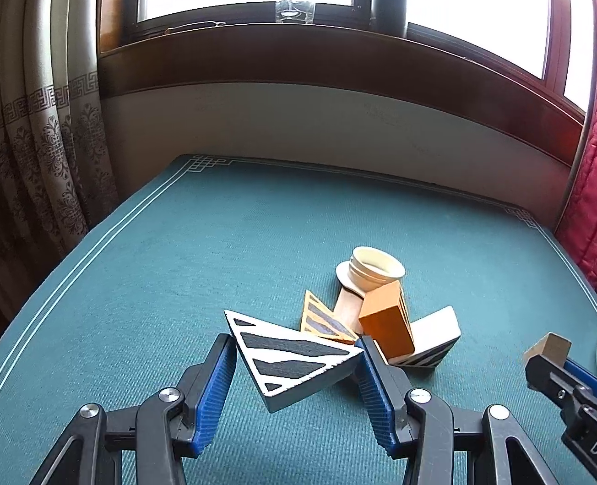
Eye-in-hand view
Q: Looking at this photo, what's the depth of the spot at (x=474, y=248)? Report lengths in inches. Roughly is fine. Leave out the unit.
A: 13
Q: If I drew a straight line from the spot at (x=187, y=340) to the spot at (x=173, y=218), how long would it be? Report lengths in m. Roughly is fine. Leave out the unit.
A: 0.19
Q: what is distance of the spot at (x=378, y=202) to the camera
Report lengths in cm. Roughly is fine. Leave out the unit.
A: 41
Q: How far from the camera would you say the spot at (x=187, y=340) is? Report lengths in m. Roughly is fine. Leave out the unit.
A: 0.19
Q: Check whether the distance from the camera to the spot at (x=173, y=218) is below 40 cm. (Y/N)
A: Y
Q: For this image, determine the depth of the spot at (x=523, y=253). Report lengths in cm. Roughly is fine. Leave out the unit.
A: 33
